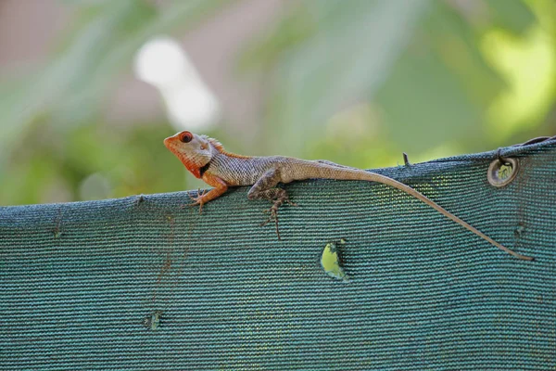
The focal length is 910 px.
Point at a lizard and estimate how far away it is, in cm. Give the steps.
Position in the image: (278, 172)
Endpoints: (167, 147), (531, 259)
Apparent span = √((531 − 167)² + (259 − 147)²) = 381 px
Real span ≈ 26.0 cm
Distance from the camera = focal length × real span ÷ apparent span = 910 × 26.0 ÷ 381 = 62.1 cm
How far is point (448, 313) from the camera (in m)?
0.47
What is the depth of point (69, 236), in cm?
53.3
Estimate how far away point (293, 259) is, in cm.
50.4
